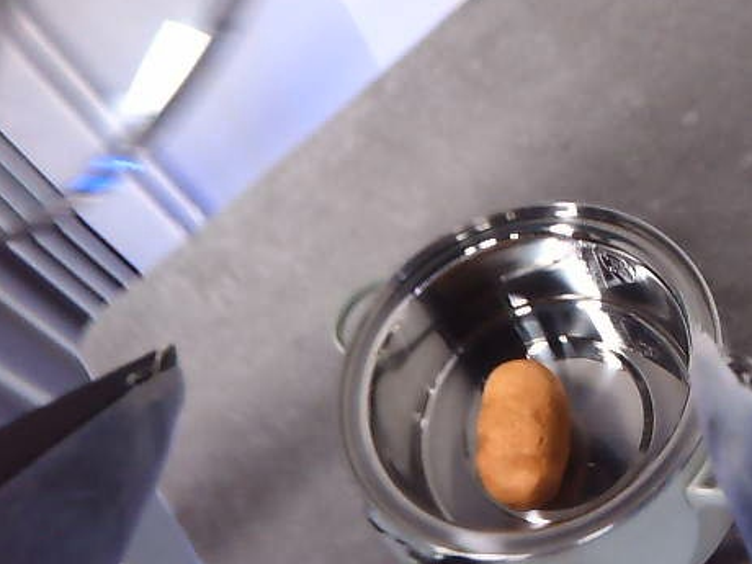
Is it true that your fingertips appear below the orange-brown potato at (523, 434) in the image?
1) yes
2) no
2

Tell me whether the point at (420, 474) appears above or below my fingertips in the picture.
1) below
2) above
1

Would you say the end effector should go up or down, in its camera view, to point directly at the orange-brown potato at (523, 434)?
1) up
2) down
2

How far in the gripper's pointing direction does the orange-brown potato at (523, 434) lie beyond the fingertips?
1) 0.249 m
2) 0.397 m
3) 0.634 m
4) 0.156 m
1

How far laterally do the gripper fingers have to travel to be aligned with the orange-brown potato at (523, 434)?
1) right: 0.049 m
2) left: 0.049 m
1

